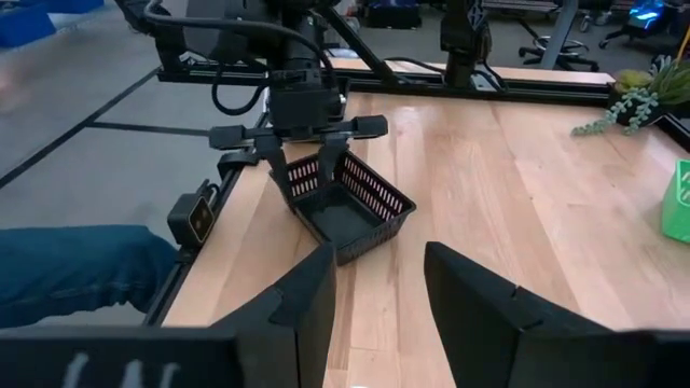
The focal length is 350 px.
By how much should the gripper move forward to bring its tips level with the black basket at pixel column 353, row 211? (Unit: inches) 12.7
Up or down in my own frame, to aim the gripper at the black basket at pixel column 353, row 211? down
